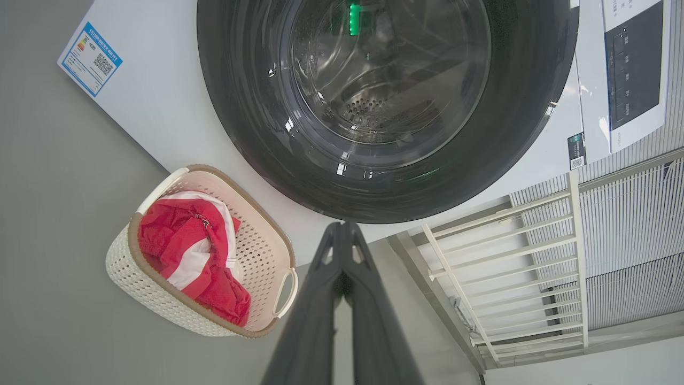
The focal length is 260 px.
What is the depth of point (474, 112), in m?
0.387
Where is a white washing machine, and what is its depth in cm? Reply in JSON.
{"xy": [381, 111], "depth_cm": 45.3}
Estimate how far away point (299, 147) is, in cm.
44.9
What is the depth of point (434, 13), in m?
0.348
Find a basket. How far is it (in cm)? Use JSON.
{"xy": [264, 266], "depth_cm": 60.9}
